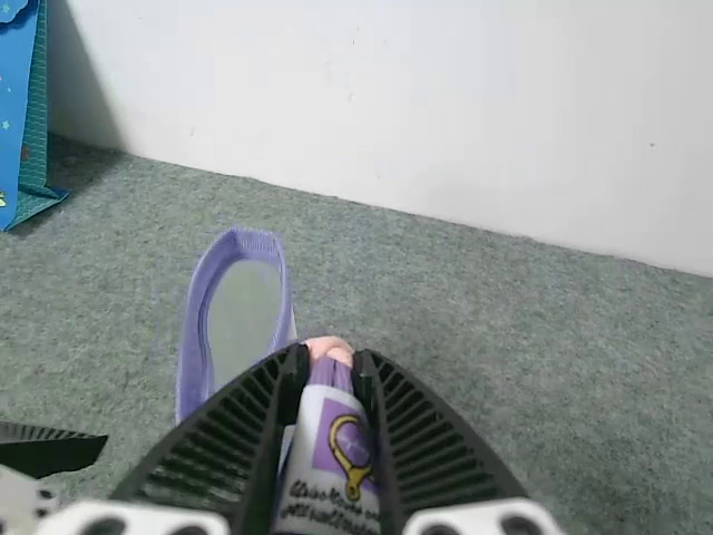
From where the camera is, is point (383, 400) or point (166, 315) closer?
point (383, 400)

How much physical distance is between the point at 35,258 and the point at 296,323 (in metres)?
0.288

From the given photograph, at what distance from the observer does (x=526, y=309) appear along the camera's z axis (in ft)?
1.522

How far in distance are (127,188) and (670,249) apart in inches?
22.91

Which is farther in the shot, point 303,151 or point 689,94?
point 303,151

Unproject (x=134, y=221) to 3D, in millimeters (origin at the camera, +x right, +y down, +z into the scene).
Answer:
(-254, -51, 549)

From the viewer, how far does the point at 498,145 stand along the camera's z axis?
18.29 inches

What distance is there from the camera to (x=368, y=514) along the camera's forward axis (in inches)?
3.69

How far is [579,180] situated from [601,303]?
0.116 meters

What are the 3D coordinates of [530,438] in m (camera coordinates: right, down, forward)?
(0.125, 0.130, 0.386)

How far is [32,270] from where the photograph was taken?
19.92 inches

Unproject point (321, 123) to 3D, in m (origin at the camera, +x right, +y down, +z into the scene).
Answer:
(-0.047, -0.147, 0.508)

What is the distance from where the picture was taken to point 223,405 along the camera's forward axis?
10.1cm

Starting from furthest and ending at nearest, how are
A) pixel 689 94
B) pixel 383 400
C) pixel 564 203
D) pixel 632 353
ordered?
pixel 564 203, pixel 632 353, pixel 689 94, pixel 383 400

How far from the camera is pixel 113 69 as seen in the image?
543 mm

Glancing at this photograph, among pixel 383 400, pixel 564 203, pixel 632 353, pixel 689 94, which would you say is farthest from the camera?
pixel 564 203

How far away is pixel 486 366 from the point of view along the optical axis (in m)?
0.427

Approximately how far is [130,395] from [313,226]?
237mm

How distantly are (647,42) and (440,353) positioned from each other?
0.935 feet

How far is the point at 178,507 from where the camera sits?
7.4 cm

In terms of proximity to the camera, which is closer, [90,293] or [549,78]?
[549,78]

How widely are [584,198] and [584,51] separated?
14.0 centimetres

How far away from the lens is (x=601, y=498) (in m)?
0.356
